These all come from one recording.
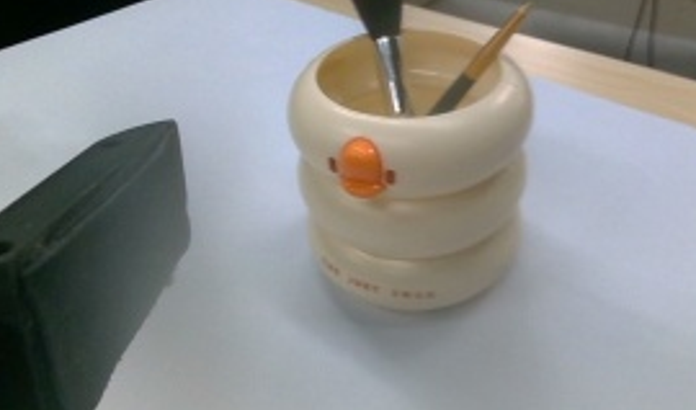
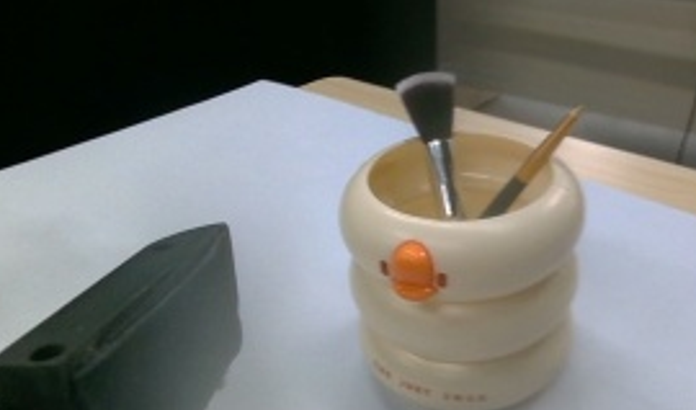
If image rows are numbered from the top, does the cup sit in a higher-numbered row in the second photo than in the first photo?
yes
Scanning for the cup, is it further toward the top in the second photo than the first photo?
no
